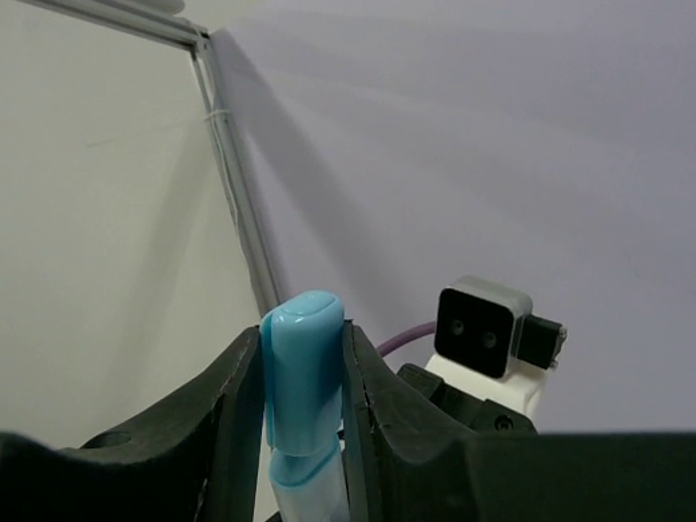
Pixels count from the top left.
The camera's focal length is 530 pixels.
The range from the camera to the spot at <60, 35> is 80.0 centimetres.
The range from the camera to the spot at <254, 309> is 75.5 centimetres.
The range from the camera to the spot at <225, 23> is 67.0 centimetres.
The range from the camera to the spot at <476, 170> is 58.9 centimetres.
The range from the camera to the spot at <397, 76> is 59.9 centimetres.
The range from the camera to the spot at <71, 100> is 82.1 centimetres.
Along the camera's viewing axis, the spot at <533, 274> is 58.3 centimetres out.
